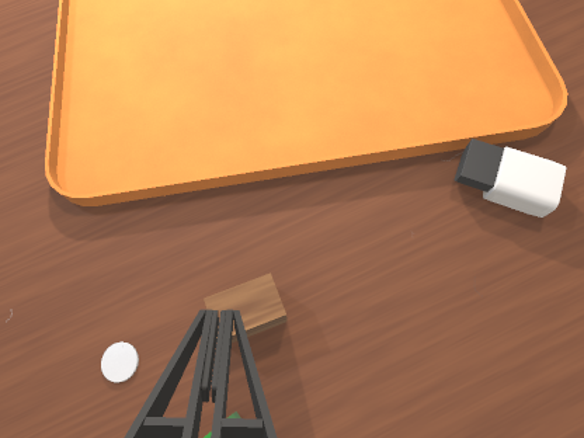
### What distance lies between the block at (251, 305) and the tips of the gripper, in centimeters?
roughly 8.2 centimeters

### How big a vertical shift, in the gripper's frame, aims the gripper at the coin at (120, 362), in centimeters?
9.1 centimeters down

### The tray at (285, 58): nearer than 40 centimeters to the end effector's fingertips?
yes

